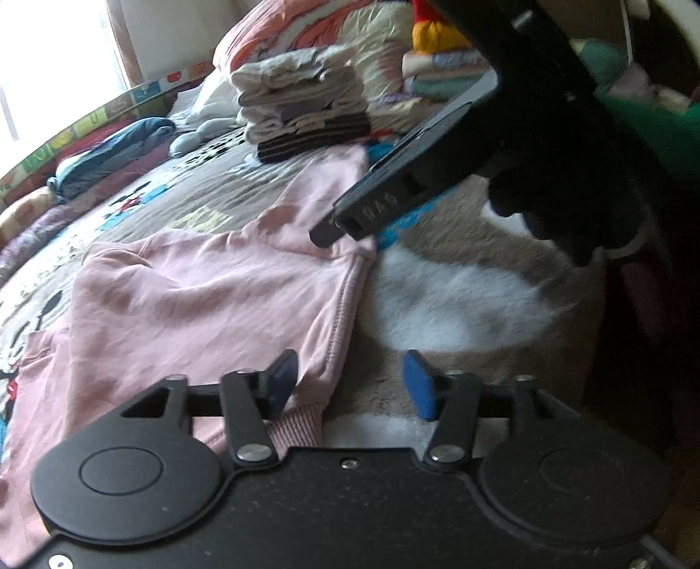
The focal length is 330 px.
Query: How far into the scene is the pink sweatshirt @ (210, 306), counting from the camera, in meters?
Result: about 0.225 meters
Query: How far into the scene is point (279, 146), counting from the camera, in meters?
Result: about 0.490 meters
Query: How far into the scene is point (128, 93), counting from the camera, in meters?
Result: about 1.160 meters
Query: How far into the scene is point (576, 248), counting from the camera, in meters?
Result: about 0.141 meters
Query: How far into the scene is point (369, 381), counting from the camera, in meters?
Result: about 0.156 meters
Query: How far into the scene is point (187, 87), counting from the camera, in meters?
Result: about 1.377 meters
